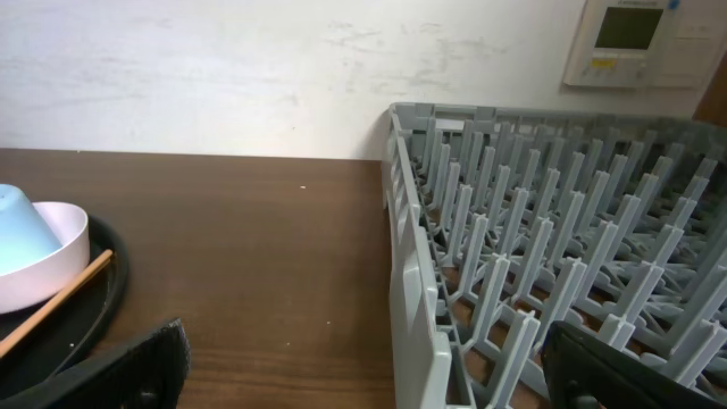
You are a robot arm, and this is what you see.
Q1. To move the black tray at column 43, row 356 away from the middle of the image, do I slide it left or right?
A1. left

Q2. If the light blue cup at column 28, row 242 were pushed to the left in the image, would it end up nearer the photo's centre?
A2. no

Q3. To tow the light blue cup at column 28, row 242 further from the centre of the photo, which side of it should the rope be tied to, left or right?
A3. left

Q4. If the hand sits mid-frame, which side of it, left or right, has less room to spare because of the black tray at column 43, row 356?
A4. left

